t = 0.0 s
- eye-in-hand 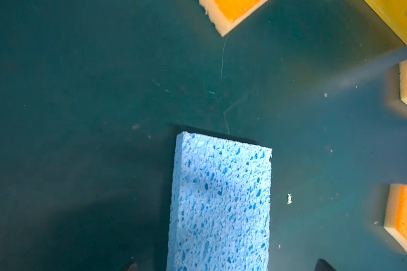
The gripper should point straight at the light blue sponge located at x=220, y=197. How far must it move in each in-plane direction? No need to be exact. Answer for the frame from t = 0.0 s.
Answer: Left: 0 centimeters, up: 1 centimeter.
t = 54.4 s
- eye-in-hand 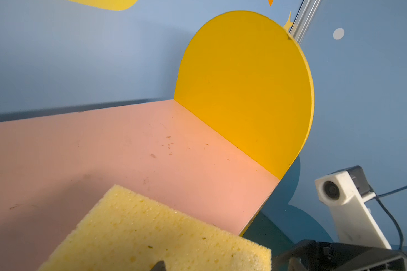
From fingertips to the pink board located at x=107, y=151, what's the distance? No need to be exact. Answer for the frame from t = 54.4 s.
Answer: About 15 centimeters.
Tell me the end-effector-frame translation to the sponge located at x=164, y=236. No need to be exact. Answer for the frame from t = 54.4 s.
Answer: Left: 3 centimeters, up: 0 centimeters, forward: 2 centimeters.
